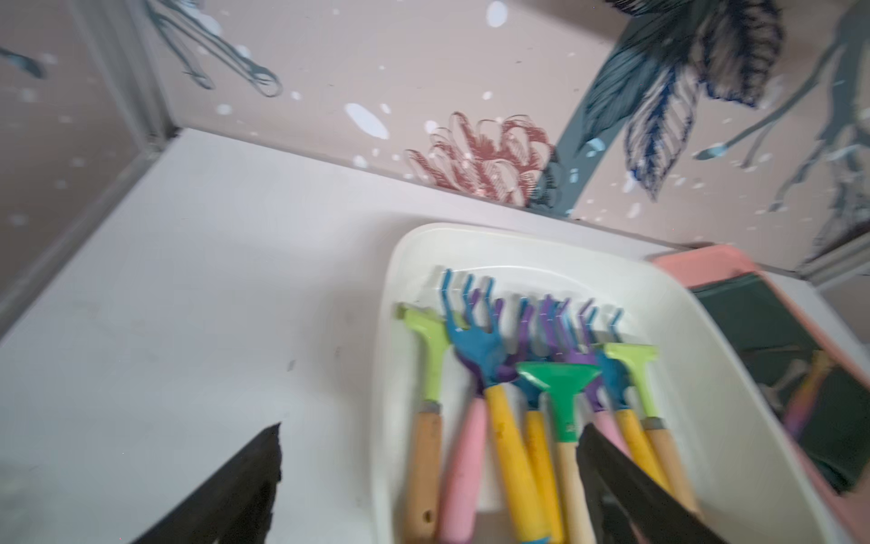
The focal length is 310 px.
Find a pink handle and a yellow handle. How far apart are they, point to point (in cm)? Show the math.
Pink handle: pixel (457, 512), depth ≈ 22.1 cm
Yellow handle: pixel (521, 490), depth ≈ 22.7 cm
Difference in the image plane ≈ 4.9 cm
Depth difference = 22.7 - 22.1 = 0.6 cm
Total distance = √(difference in the image plane² + depth difference²) = √(4.9² + 0.6²) = 4.9 cm
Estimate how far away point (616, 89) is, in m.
0.407
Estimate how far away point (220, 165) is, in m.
0.370
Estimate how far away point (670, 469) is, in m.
0.281
